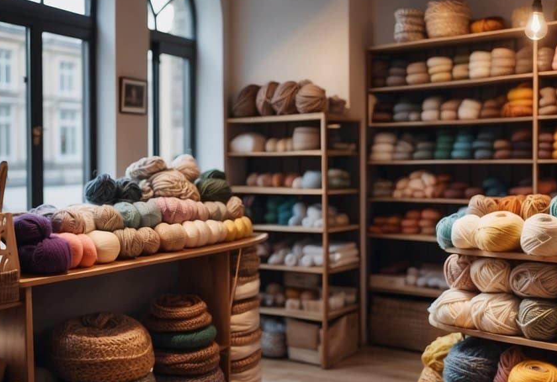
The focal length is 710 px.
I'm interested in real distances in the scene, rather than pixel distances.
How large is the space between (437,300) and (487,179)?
1481 millimetres

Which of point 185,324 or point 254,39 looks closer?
point 185,324

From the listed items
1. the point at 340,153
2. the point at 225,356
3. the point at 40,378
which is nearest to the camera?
the point at 40,378

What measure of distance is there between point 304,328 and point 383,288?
26.7 inches

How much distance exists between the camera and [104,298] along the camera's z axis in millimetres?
3475

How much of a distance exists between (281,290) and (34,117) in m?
1.92

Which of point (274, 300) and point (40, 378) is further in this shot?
point (274, 300)

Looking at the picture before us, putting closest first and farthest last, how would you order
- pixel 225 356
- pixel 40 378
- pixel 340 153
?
pixel 40 378
pixel 225 356
pixel 340 153

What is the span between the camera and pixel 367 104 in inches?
195

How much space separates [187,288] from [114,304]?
41 cm

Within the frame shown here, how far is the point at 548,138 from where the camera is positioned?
421 centimetres

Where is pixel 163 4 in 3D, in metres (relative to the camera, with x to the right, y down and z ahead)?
(-0.76, -1.24, 4.87)

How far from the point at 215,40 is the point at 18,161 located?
1.77m

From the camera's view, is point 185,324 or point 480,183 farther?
point 480,183

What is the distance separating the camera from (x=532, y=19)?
335 cm

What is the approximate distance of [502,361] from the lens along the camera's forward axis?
314cm

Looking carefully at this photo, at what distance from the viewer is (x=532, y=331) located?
3.02 metres

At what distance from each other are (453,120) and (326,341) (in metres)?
1.62

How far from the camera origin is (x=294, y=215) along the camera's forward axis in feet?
15.6

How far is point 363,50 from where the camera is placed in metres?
4.94

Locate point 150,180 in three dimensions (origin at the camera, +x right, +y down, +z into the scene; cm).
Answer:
(-62, -5, 355)

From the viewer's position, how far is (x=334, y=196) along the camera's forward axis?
505cm

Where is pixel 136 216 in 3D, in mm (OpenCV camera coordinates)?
(-626, 112, 3186)
